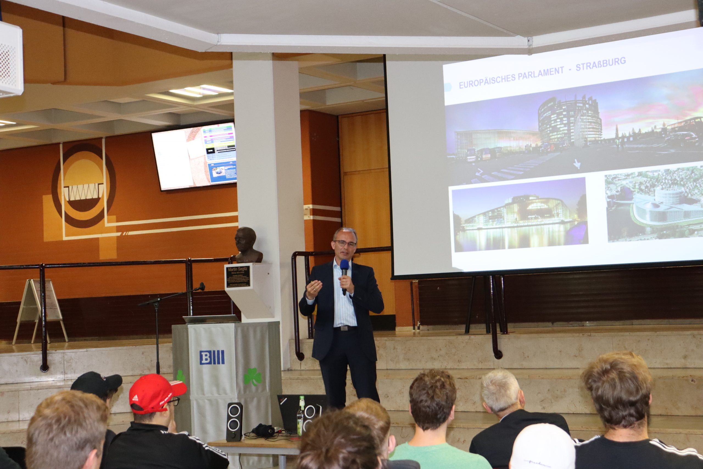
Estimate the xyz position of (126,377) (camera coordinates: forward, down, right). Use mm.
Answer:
(6762, 1387, -2187)

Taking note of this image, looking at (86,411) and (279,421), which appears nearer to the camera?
(86,411)

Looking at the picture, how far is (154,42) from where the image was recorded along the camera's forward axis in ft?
23.1

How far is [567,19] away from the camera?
3.27 metres

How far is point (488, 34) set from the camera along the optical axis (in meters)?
3.48

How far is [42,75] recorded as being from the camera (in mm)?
6609

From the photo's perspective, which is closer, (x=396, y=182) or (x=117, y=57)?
(x=396, y=182)

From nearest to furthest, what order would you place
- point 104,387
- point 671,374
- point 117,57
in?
1. point 104,387
2. point 671,374
3. point 117,57

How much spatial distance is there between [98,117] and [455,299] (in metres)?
5.33

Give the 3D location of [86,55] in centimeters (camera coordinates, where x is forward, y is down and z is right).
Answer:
(695, -178, -265)

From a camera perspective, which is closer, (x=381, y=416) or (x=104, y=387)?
(x=381, y=416)

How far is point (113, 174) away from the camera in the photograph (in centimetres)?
1047

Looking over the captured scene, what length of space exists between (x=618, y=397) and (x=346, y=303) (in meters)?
2.68

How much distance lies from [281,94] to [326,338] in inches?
113

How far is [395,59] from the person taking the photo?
5.54 meters

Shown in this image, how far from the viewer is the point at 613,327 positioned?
6.28m

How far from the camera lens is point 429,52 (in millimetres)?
3619

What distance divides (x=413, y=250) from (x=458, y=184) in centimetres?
63

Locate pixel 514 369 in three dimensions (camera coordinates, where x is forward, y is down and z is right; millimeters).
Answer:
(5434, 1052, 1274)

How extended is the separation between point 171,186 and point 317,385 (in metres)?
5.18

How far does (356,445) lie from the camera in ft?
3.84

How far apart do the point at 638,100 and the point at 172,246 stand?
7.19 meters

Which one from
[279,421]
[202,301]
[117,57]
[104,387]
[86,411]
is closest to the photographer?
[86,411]
